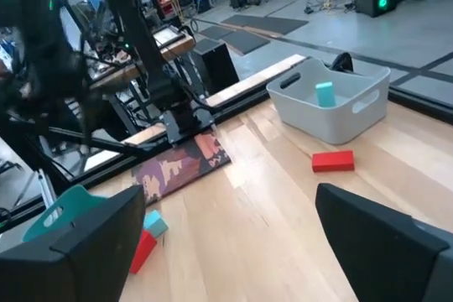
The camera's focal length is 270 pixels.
* **gripper lateral delta to the cyan block at (x=156, y=224):** left by 0.10 m
* **Own-frame vertical end effector shift toward the cyan block at (x=156, y=224):** down
* **depth to the cyan block at (x=156, y=224):** 0.46 m
